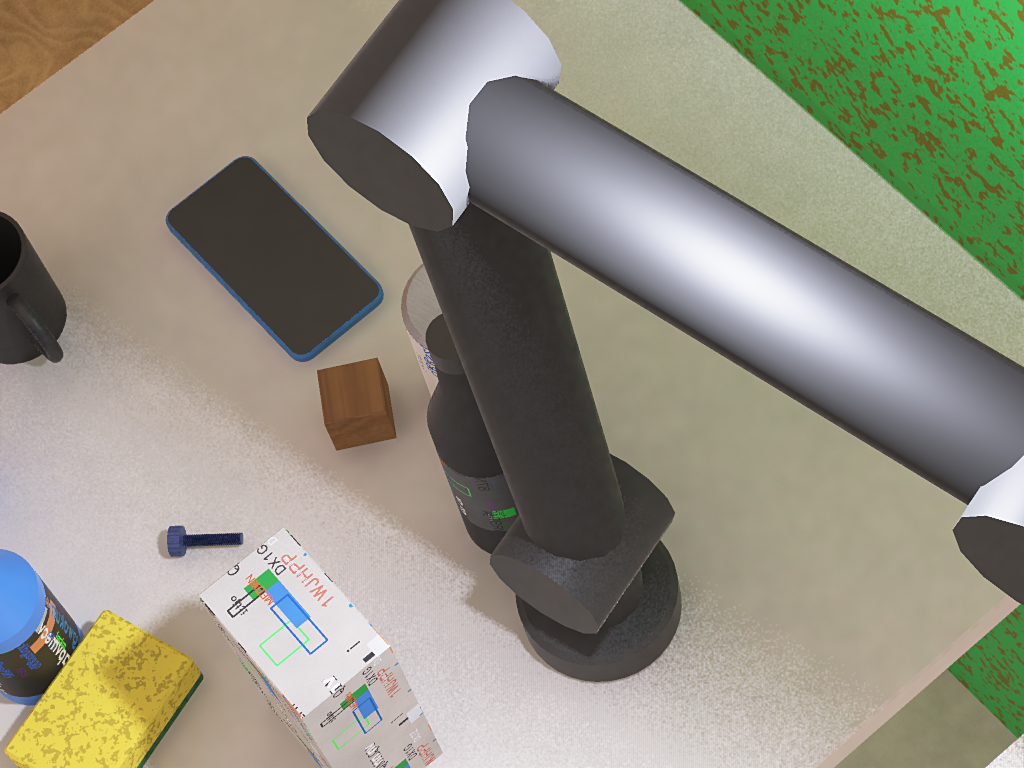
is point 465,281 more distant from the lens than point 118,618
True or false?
False
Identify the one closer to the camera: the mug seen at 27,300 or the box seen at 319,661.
The box
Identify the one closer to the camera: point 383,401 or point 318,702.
Point 318,702
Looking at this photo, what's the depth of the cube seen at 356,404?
1.54m
